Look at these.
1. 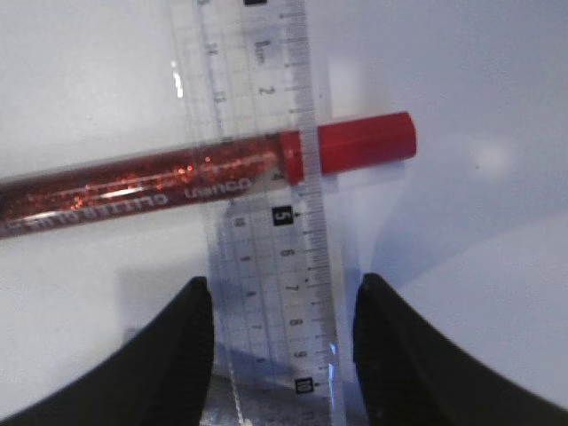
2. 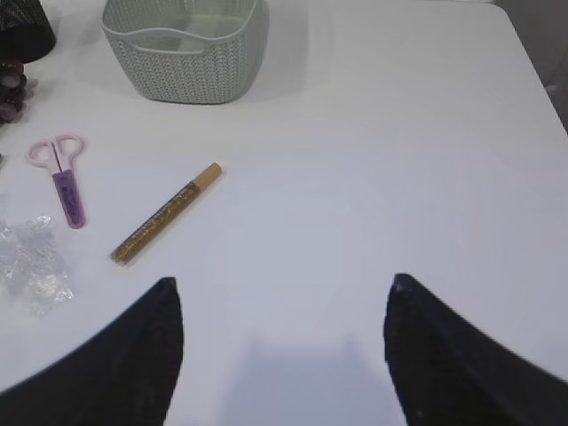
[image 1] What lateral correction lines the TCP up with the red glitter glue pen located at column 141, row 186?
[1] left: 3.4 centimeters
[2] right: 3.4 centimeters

1

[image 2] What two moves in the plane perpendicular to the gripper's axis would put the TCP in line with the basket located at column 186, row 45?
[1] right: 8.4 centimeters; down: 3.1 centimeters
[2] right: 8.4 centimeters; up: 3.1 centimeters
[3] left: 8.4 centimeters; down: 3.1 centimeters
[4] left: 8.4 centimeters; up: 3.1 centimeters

4

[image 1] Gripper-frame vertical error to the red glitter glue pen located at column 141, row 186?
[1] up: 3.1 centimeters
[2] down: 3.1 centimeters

1

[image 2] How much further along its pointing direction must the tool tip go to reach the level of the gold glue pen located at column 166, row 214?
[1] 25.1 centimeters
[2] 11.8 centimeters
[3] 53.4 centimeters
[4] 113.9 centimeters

1

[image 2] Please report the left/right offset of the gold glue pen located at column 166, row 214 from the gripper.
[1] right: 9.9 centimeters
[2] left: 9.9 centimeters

2

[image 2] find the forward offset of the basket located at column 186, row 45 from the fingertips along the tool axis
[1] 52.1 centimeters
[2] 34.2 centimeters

2

